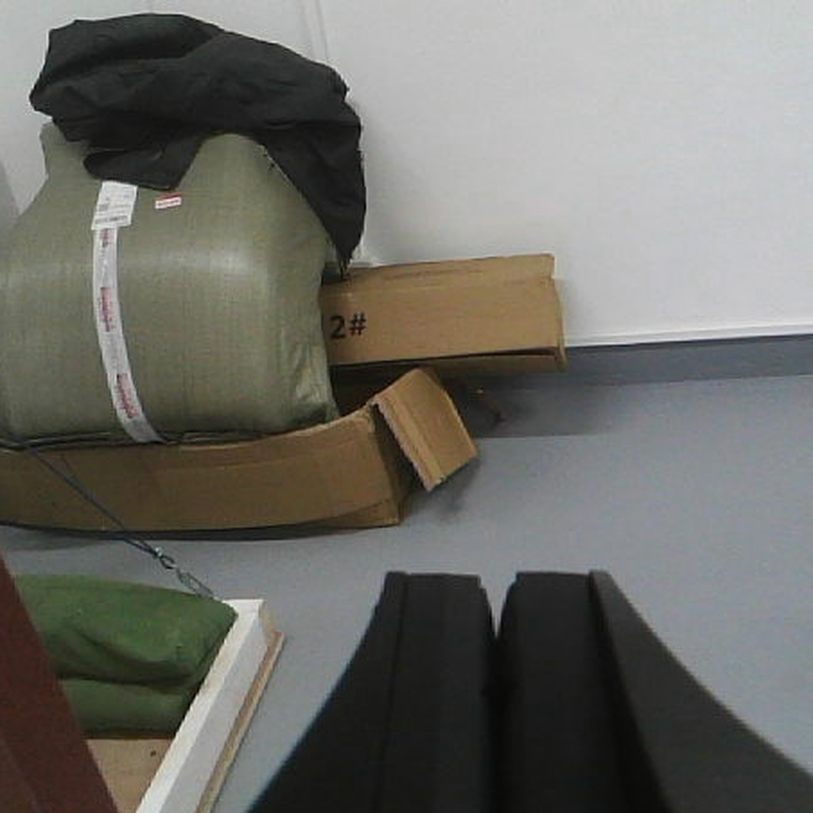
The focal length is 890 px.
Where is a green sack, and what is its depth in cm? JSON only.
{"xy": [104, 629], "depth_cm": 126.3}
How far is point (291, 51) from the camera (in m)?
1.753
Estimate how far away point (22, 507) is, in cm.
180.6
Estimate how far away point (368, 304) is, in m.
1.839
